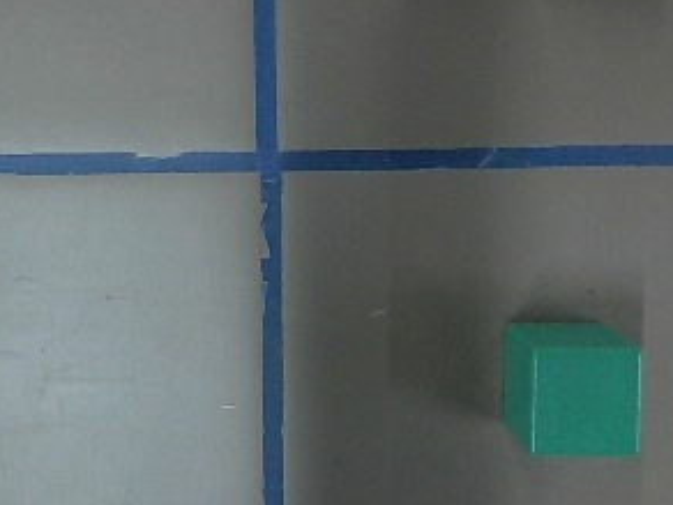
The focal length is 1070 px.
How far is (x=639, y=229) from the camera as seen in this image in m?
0.523

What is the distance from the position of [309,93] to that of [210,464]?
0.186m

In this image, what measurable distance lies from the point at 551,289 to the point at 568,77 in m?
0.101

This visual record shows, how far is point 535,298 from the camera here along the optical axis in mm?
524

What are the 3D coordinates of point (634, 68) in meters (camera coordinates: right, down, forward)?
(0.139, -0.087, 0.510)

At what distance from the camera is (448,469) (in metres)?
0.534

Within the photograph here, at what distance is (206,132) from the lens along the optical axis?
496mm

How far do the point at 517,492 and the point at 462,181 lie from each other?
156 mm

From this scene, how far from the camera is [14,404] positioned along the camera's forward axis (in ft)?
1.667

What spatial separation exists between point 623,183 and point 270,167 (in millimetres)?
167

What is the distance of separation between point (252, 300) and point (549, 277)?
0.467 feet

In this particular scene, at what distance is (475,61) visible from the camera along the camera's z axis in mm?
503

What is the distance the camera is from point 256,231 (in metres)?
0.506

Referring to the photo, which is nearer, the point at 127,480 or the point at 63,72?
the point at 63,72

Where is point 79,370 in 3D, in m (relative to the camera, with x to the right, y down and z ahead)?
(-0.123, 0.057, 0.508)

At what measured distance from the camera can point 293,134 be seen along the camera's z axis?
0.500 m

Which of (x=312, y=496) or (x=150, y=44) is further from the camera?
(x=312, y=496)

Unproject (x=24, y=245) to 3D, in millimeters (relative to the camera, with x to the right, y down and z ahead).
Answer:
(-148, -3, 496)

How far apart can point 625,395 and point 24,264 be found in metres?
0.279

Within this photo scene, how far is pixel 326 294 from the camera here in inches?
20.24
